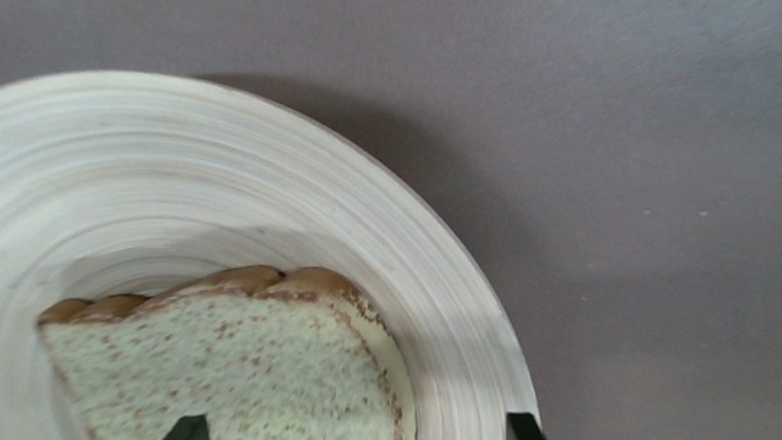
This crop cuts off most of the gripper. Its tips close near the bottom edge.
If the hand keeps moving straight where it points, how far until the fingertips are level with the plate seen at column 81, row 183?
About 2.0in, forward only.

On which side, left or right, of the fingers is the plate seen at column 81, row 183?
Left!

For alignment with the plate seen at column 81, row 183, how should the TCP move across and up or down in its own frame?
You'd move 4.1in left and 2.8in up.

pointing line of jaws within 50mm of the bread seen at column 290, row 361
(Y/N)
Y

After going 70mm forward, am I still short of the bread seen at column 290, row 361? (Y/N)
N

